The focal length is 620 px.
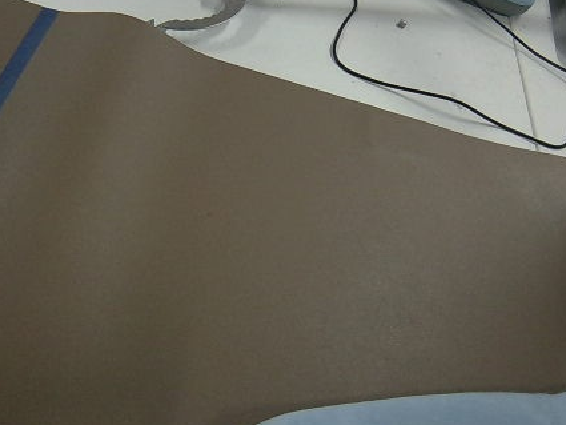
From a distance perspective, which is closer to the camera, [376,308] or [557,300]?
[376,308]

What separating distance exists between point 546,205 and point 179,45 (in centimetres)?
23.8

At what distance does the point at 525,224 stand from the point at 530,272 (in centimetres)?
3.3

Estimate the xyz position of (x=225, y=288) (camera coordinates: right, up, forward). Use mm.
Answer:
(-26, -34, 280)

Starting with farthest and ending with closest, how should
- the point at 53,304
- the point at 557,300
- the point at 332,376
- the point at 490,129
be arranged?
the point at 490,129 → the point at 557,300 → the point at 332,376 → the point at 53,304

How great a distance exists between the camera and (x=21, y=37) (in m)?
0.334

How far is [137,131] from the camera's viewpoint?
31.9 cm

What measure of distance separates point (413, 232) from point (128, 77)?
0.177 m

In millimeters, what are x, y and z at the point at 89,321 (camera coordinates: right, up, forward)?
(-79, -45, 251)

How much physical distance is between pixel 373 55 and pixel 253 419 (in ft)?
1.436

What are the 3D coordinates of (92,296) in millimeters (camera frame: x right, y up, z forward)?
(-81, -36, 258)

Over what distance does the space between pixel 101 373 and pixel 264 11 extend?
44.1cm

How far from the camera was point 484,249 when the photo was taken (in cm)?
34.3

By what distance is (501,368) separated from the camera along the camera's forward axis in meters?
0.301

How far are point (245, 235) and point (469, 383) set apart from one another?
122mm

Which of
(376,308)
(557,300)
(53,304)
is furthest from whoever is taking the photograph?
(557,300)

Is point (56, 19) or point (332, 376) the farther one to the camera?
point (56, 19)

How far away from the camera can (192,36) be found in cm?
54.1

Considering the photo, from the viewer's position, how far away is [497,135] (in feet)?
1.925

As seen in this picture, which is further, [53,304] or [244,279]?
[244,279]

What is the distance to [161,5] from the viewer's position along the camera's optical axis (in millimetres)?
556

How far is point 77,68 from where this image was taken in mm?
332

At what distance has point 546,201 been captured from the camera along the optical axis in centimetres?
38.0
